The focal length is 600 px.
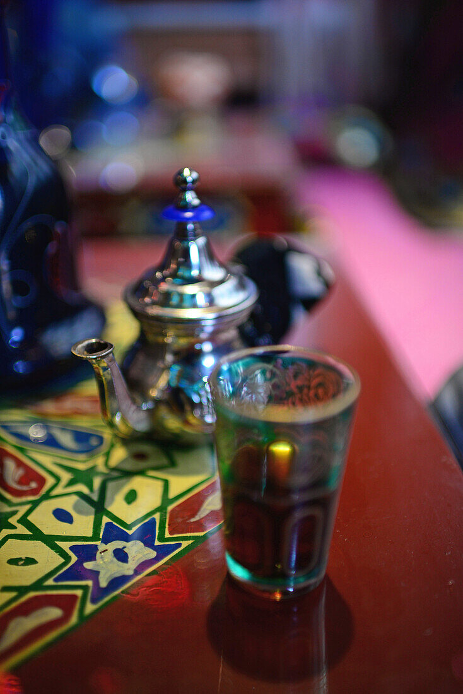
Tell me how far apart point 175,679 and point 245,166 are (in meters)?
1.69

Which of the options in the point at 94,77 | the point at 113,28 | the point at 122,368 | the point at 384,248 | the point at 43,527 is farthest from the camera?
the point at 113,28

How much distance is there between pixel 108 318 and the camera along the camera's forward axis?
2.33ft

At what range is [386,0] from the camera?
137 inches

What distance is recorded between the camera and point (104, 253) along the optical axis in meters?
0.94

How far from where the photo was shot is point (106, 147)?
2082mm

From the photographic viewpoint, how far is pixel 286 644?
31 cm

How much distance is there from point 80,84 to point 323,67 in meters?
1.77

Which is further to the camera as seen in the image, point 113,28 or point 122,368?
point 113,28

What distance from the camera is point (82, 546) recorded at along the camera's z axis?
0.37m

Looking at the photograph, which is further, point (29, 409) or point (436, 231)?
point (436, 231)

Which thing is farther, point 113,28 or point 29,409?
point 113,28

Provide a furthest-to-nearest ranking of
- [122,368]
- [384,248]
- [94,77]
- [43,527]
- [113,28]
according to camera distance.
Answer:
[113,28], [94,77], [384,248], [122,368], [43,527]

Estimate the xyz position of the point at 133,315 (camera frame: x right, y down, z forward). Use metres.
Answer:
(-0.07, -0.02, 0.45)

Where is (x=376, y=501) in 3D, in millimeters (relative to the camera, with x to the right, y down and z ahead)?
(101, 107, 414)

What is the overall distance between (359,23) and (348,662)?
12.9 feet

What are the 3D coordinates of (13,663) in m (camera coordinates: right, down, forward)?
(-0.11, 0.16, 0.30)

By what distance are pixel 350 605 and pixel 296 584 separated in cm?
3

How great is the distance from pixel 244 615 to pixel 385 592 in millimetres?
81

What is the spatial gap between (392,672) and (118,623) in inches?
5.6

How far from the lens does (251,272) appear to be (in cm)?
57

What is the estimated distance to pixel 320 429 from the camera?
304 millimetres

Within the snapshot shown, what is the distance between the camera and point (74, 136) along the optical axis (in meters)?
2.14
